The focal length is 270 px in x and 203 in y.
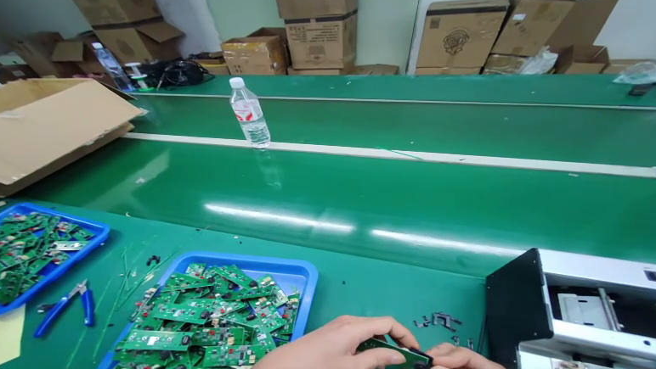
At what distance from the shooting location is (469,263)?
445 millimetres

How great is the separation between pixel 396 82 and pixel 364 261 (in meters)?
1.119

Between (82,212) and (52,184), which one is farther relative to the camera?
(52,184)

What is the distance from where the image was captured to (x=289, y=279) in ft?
1.347

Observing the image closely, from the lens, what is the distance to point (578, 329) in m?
0.218

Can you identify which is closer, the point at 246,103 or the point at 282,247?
the point at 282,247

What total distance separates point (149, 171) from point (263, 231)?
31.95 inches

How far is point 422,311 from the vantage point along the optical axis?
0.364 metres

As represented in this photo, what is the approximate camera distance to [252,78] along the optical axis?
1.432m

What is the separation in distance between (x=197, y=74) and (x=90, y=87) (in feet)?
2.169

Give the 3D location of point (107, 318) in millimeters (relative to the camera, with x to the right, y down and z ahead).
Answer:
(-371, 297, 383)

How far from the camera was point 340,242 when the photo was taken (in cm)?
50.9

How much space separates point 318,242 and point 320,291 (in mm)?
129

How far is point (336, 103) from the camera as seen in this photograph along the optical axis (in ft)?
3.340

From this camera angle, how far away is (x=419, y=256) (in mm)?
471

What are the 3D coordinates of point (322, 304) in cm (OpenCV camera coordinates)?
(-0.9, 25.7, 38.7)

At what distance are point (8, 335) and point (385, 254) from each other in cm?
68.0

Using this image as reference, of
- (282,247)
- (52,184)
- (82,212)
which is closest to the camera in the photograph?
(282,247)

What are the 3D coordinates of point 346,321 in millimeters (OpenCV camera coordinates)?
(19, 190, 248)

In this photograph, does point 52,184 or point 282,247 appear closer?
point 282,247

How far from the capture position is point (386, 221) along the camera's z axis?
66.4cm

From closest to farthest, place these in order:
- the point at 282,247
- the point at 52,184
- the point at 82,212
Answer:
the point at 282,247, the point at 82,212, the point at 52,184

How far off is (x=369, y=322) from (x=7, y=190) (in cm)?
103.6
